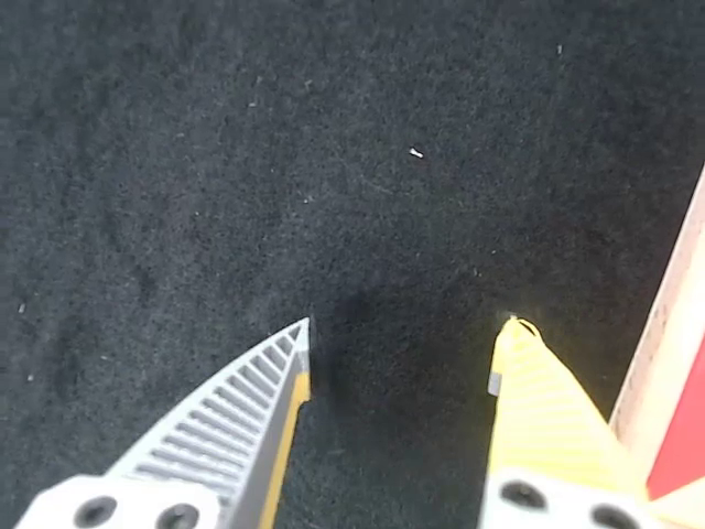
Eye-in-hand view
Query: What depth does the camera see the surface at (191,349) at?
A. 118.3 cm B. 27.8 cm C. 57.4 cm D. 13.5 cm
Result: D
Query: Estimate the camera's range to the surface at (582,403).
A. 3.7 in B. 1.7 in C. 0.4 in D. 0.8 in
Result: A
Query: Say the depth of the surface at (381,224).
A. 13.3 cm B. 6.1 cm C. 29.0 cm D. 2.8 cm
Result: A
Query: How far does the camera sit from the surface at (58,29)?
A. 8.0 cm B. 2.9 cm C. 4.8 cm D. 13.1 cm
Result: D
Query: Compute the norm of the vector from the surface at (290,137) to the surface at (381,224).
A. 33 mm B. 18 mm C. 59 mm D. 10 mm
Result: A
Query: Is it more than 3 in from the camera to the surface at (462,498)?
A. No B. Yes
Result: B
